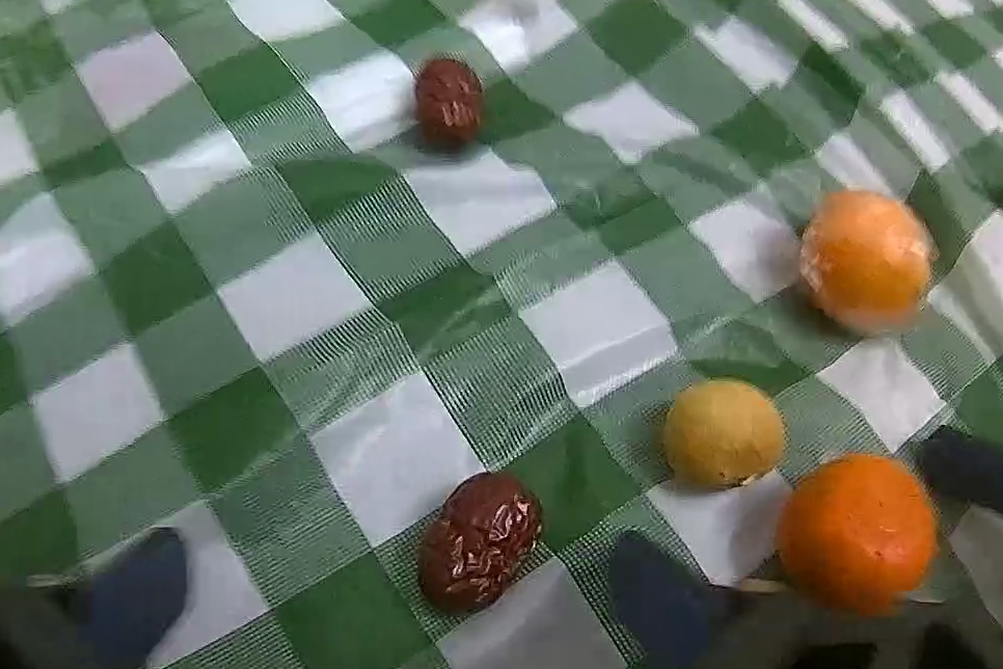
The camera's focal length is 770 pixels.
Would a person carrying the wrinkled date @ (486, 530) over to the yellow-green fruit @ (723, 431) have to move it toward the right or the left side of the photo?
right
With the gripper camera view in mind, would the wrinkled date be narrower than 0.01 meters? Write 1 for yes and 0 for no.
0
